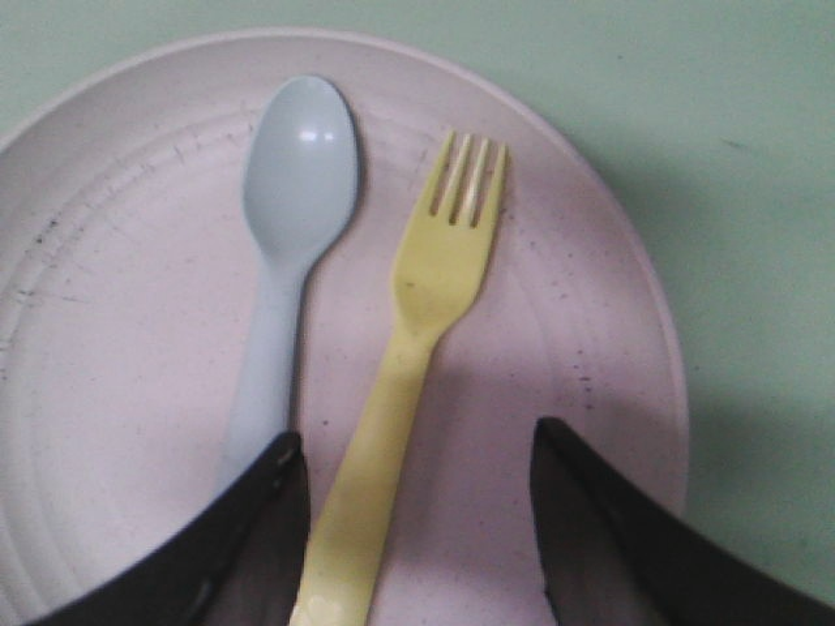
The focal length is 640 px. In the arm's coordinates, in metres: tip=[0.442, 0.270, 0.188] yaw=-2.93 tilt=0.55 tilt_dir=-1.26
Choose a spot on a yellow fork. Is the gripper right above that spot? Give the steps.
Yellow fork: pixel (448, 238)
Spot straight below the gripper: (442, 456)
Offset right in the picture ≈ 0.004 m
Offset up in the picture ≈ 0.062 m
Picture right, in the arm's axes = (cos(yaw), sin(yaw)) = (cos(-2.93), sin(-2.93)) = (-0.978, -0.210)
Picture up, in the arm's axes = (-sin(yaw), cos(yaw)) = (0.210, -0.978)
Move = offset right × picture right + offset up × picture up = 0.004 × (-0.978, -0.210) + 0.062 × (0.210, -0.978) = (0.009, -0.061) m
Target = tip + move = (0.442, 0.270) + (0.009, -0.061) = (0.451, 0.209) m
Distance to move = √(0.009² + (-0.061)²) = 0.062 m
Lined up (within 0.02 m)? 0.062 ≥ 0.02, so no
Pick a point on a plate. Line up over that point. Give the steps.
Plate: pixel (128, 253)
Spot straight below the gripper: (442, 456)
Offset right in the picture ≈ -0.089 m
Offset up in the picture ≈ 0.059 m
Picture right, in the arm's axes = (cos(yaw), sin(yaw)) = (cos(-2.93), sin(-2.93)) = (-0.978, -0.210)
Picture up, in the arm's axes = (-sin(yaw), cos(yaw)) = (0.210, -0.978)
Move = offset right × picture right + offset up × picture up = -0.089 × (-0.978, -0.210) + 0.059 × (0.210, -0.978) = (0.099, -0.039) m
Target = tip + move = (0.442, 0.270) + (0.099, -0.039) = (0.541, 0.231) m
Distance to move = √(0.099² + (-0.039)²) = 0.106 m
Lined up already (within 0.02 m)? 0.106 ≥ 0.02, so no
